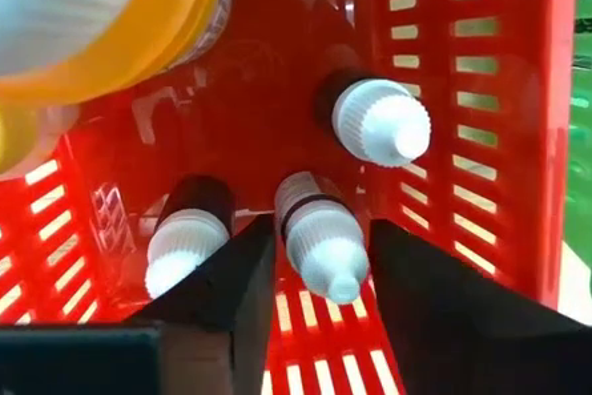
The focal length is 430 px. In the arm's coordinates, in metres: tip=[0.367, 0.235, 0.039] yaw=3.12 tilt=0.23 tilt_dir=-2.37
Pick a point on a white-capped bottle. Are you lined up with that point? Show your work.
White-capped bottle: at (323, 240)
Going straight down, the gripper lands at: (324, 234)
Offset right in the image ≈ -0.005 m
Offset up in the image ≈ 0.007 m
Image right, in the arm's axes = (cos(yaw), sin(yaw)) = (cos(3.12), sin(3.12)) = (-1.000, 0.022)
Image up, in the arm's axes = (-sin(yaw), cos(yaw)) = (-0.022, -1.000)
Move = offset right × image right + offset up × image up = -0.005 × (-1.000, 0.022) + 0.007 × (-0.022, -1.000) = (0.005, -0.007) m
Target = tip + move = (0.367, 0.235) + (0.005, -0.007) = (0.372, 0.228) m
Length of the move = √(0.005² + (-0.007)²) = 0.009 m
Lined up (within 0.02 m)? 0.009 < 0.02, so yes
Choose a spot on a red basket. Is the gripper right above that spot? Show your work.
Red basket: at (494, 116)
Going straight down, the gripper lands at: (324, 234)
Offset right in the image ≈ 0.026 m
Offset up in the image ≈ 0.032 m
Image right, in the arm's axes = (cos(yaw), sin(yaw)) = (cos(3.12), sin(3.12)) = (-1.000, 0.022)
Image up, in the arm's axes = (-sin(yaw), cos(yaw)) = (-0.022, -1.000)
Move = offset right × image right + offset up × image up = 0.026 × (-1.000, 0.022) + 0.032 × (-0.022, -1.000) = (-0.027, -0.031) m
Target = tip + move = (0.367, 0.235) + (-0.027, -0.031) = (0.340, 0.204) m
Length of the move = √((-0.027)² + (-0.031)²) = 0.041 m
Lined up (within 0.02 m)? 0.041 ≥ 0.02, so no
